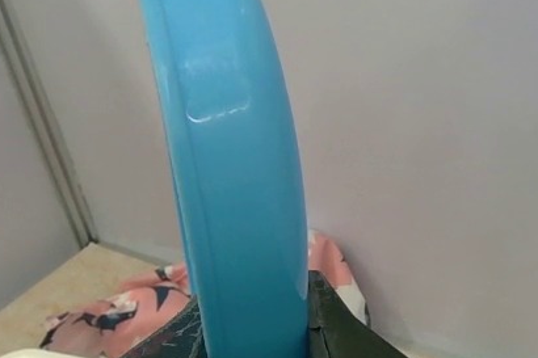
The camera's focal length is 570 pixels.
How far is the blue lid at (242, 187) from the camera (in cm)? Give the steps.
Actual size ≈ 2.0 cm
Edge pixels: (177, 200), (301, 177)
Size in pixels = √((301 - 177)² + (200 - 177)²) = 126 px
Distance from the camera = focal length × actual size / size in pixels = 570 × 2.0 / 126 = 9.0 cm
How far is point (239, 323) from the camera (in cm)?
9.3
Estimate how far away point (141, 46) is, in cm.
73.7
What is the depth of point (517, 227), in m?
0.582
